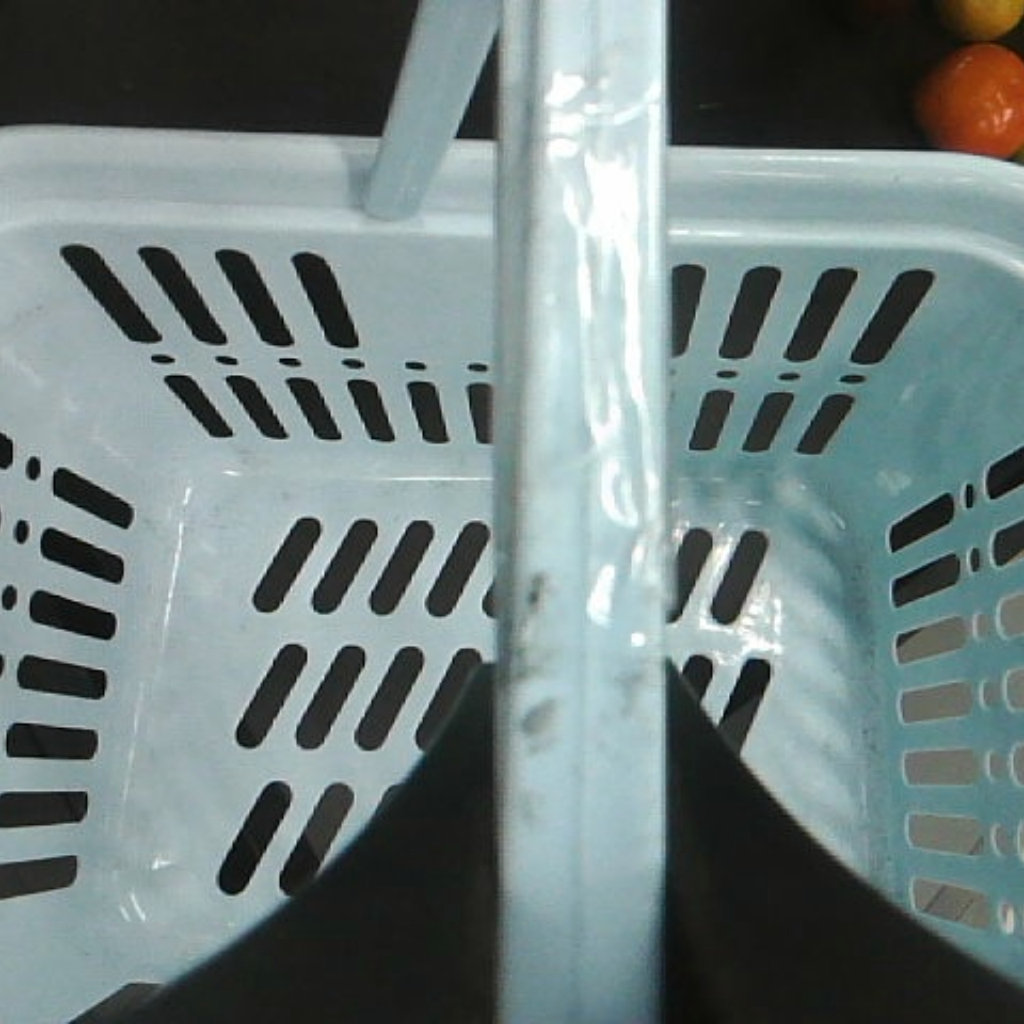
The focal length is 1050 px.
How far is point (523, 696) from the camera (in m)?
0.082
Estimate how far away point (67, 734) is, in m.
0.291
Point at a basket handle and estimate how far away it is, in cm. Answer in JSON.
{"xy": [453, 65], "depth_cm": 16.6}
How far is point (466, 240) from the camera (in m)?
0.217
